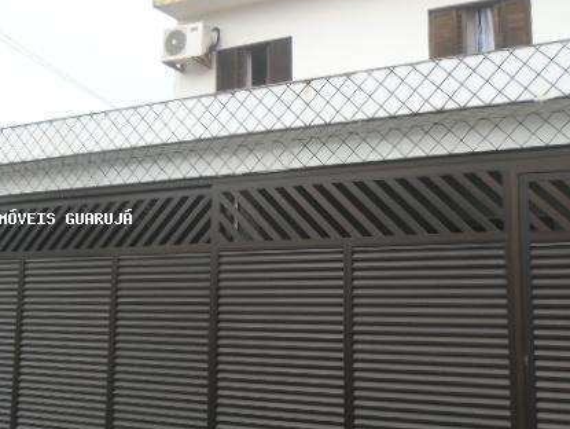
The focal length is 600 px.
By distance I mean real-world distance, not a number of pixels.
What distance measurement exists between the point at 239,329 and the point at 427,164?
2.11 metres

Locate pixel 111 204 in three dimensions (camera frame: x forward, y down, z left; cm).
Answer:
(598, -10, 169)

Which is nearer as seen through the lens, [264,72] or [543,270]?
[543,270]

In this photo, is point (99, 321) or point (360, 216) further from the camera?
point (99, 321)

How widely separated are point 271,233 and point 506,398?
224cm

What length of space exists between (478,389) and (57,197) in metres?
4.46

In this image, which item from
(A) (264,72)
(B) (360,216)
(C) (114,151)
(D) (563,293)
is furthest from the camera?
(A) (264,72)

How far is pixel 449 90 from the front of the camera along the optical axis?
13.7 ft

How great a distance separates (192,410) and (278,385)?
859 millimetres

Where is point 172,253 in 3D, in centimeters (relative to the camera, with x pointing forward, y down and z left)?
(560, 36, 103)

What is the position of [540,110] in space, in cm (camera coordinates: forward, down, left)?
(407, -72, -178)

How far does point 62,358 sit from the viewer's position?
6.01 meters

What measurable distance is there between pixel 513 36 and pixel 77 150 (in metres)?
5.44

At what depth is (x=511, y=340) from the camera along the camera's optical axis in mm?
4140

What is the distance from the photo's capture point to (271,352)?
4998 millimetres

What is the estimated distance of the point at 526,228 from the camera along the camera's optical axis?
4.17 metres

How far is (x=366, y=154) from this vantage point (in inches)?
186

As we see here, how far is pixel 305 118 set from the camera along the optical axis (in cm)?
467

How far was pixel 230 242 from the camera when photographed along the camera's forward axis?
531cm

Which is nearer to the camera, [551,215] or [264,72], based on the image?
[551,215]

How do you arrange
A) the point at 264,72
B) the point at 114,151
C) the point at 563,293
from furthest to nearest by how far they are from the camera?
the point at 264,72, the point at 114,151, the point at 563,293

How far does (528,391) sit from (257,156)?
9.17 feet

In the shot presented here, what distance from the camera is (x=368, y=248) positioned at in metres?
4.72
